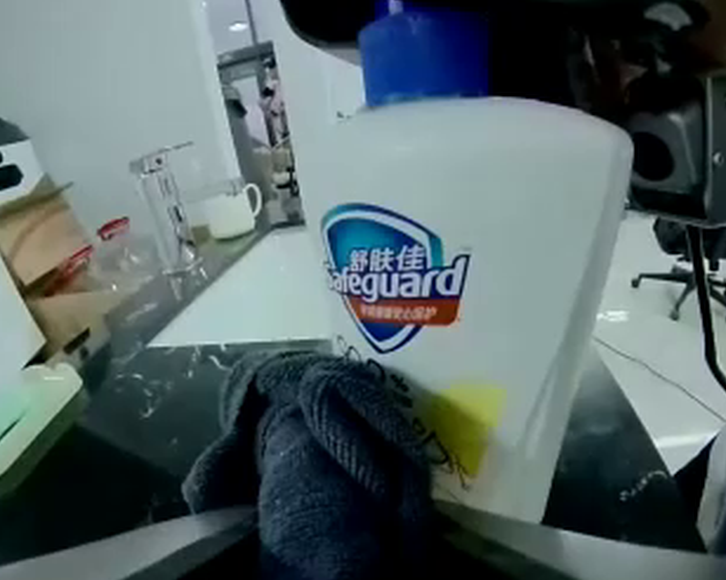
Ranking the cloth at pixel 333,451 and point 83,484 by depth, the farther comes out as point 83,484.
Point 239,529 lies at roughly 7.4 cm from the camera.
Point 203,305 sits 38.0 cm from the camera.
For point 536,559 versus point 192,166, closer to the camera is point 536,559.
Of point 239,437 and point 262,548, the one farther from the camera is point 239,437.
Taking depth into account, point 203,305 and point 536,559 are 38.9 cm apart.
